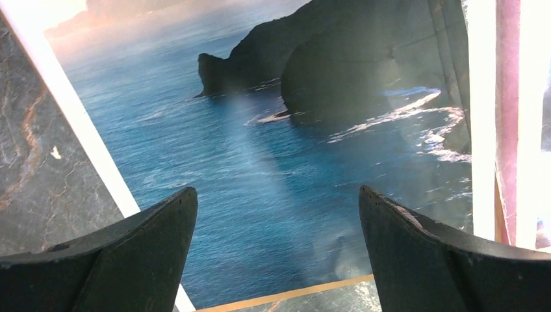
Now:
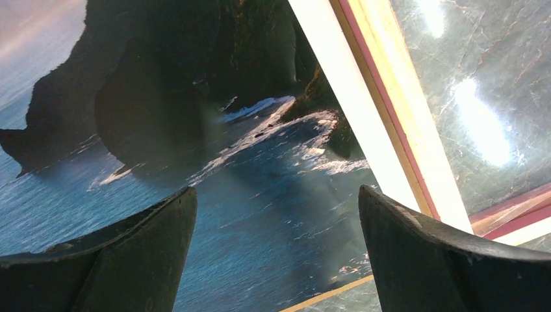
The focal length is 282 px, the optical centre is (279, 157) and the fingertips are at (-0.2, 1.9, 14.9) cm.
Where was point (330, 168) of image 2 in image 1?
[441, 155]
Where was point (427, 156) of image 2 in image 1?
[518, 164]
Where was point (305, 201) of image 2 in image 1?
[411, 179]
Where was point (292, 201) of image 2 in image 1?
[401, 176]
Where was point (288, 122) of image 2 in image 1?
[428, 109]
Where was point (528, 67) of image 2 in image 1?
out of view
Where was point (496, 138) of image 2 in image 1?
out of view
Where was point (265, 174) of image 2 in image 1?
[392, 147]
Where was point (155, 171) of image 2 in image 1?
[309, 122]
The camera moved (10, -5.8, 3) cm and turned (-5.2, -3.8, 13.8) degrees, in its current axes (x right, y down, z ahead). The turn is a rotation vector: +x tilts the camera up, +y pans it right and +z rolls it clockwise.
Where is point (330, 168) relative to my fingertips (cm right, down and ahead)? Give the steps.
Same point in image 1: (441, 155)
Lens distortion: small
With the camera's turn undone = (441, 155) rotated by (5.2, 3.8, -13.8) degrees = (460, 86)
Disparity in x = 460 - 330 = 130 px
Pixels from centre = 460 - 279 = 181 px
Depth = (focal length * move right - pixels from centre * move ahead) / disparity = (282 * 10 - 181 * 3) / 130 = (2820 - 543) / 130 = 2277 / 130 = 17.5 cm
Right of the camera = (x - centre x) * depth / focal length = (330 - 279) * 17.5 / 282 = 3.2 cm
Down from the camera = (y - centre y) * depth / focal length = (168 - 157) * 17.5 / 282 = 0.7 cm
Offset = (right, down, depth) - fingertips = (3.2, 0.7, 17.5) - (-0.2, 1.9, 14.9) = (3.4, -1.2, 2.6) cm
Is that point where the fingertips would close? no
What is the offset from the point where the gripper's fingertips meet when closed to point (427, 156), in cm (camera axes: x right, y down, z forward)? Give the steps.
Same point in image 1: (518, 164)
Lens distortion: small
With the camera's turn undone = (518, 164) rotated by (5.2, 3.8, -13.8) degrees = (546, 74)
Disparity in x = 546 - 427 = 119 px
Pixels from centre = 546 - 279 = 267 px
Depth = (focal length * move right - pixels from centre * move ahead) / disparity = (282 * 10 - 267 * 3) / 119 = (2820 - 801) / 119 = 2019 / 119 = 17.0 cm
Right of the camera = (x - centre x) * depth / focal length = (427 - 279) * 17.0 / 282 = 8.9 cm
Down from the camera = (y - centre y) * depth / focal length = (156 - 157) * 17.0 / 282 = -0.1 cm
Offset = (right, down, depth) - fingertips = (8.9, -0.1, 17.0) - (-0.2, 1.9, 14.9) = (9.1, -2.0, 2.1) cm
Is that point where the fingertips would close? no
